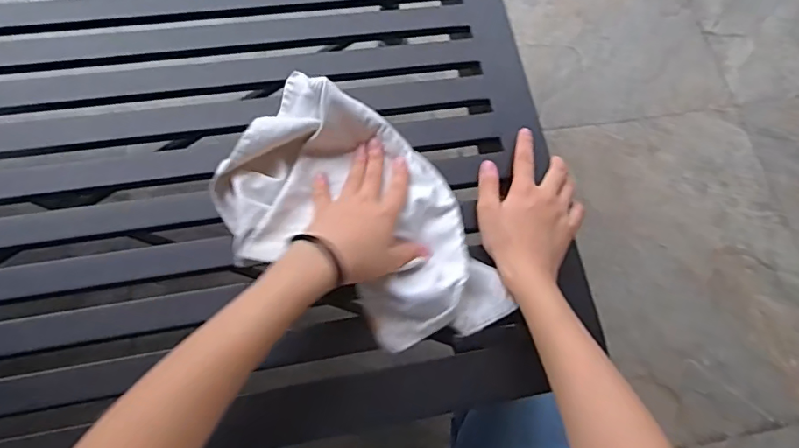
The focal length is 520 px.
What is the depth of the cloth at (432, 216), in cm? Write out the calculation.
Edge pixels: (242, 133), (496, 322)
Actual span ~ 29.3 cm
Span in the image = sqrt((496 - 242)**2 + (322 - 133)**2) = 317 px
Distance = focal length * actual span / span in the image = 520 * 29.3 / 317 = 48.1 cm
